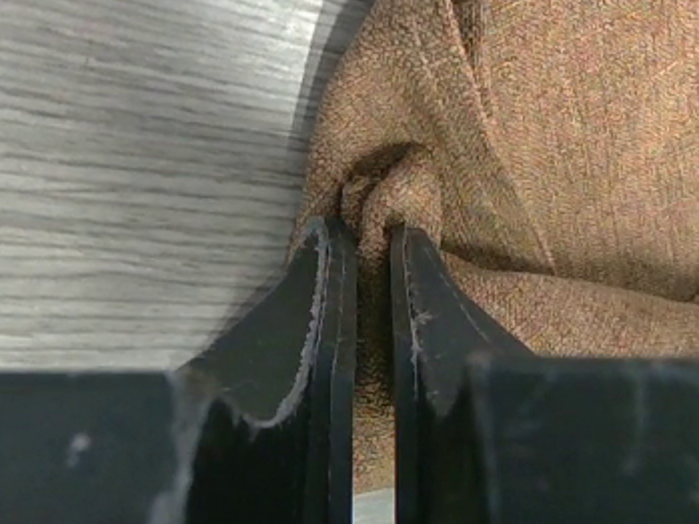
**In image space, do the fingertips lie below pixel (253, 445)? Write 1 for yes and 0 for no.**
0

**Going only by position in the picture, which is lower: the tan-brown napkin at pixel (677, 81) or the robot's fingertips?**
the robot's fingertips

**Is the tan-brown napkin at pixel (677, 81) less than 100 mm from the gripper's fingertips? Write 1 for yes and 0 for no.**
1

